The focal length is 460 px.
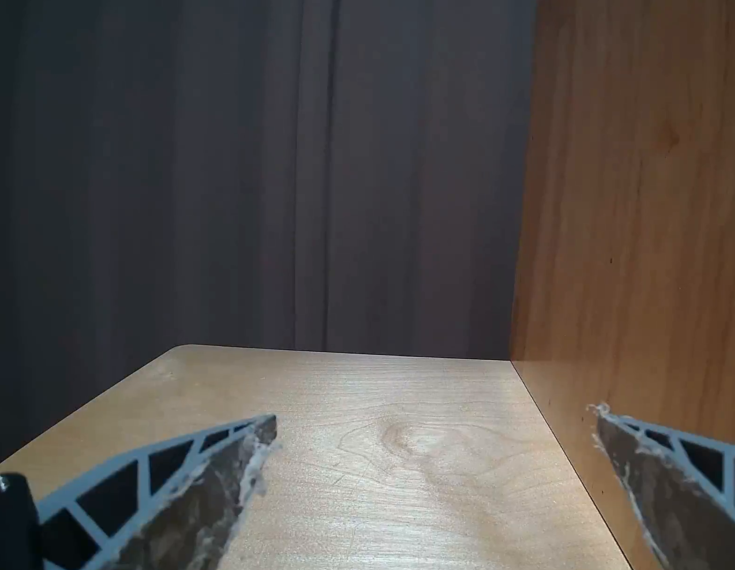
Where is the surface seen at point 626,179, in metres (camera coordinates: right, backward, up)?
(0.143, -0.232, 0.061)

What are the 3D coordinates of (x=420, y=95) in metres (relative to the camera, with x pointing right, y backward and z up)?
(0.102, -0.924, 0.392)

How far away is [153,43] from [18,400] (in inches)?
35.49

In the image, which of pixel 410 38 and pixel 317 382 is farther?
pixel 410 38

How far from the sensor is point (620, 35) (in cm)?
24.0

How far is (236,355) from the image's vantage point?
520 millimetres

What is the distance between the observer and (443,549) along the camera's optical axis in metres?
0.224

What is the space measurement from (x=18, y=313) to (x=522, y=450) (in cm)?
120.7

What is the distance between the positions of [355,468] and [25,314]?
110.4 cm

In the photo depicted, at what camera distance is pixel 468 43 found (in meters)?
0.905

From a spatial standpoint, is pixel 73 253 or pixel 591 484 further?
pixel 73 253

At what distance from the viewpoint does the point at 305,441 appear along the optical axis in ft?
1.105

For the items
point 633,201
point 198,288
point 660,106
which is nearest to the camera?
point 660,106

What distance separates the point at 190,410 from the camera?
15.32 inches

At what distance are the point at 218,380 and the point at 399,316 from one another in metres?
0.572

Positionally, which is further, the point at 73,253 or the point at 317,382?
the point at 73,253

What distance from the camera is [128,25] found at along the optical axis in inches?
37.33

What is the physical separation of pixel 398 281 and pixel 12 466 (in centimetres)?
75.7

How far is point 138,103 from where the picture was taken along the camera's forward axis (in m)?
0.972

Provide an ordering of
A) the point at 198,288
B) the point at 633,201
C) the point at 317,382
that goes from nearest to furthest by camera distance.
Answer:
the point at 633,201
the point at 317,382
the point at 198,288

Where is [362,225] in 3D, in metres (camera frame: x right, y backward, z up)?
(-0.014, -0.968, 0.126)

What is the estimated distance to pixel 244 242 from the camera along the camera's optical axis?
997 millimetres

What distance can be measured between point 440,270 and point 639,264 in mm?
746
